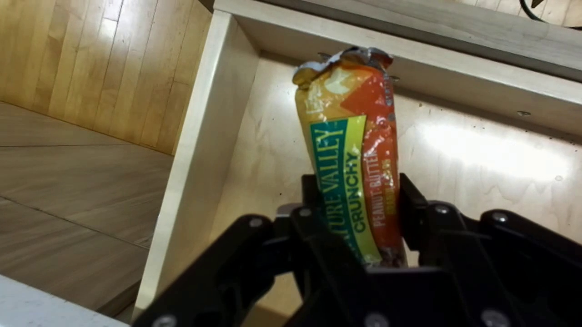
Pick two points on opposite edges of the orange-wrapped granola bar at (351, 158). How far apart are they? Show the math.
Actual size ≈ 3.9 cm
Opposite edges: (311, 161), (397, 155)
Apparent size = √((397 − 311)² + (161 − 155)²) = 86 px
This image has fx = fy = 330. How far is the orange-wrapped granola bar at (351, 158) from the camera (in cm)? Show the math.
Depth = focal length × actual size ÷ apparent size = 330 × 3.9 ÷ 86 = 15.0 cm
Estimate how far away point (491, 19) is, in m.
0.18
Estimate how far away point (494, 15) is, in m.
0.18
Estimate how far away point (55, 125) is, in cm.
94.4
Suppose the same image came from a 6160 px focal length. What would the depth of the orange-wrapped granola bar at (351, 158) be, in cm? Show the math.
Depth = focal length × actual size ÷ apparent size = 6160 × 3.9 ÷ 86 = 279.3 cm
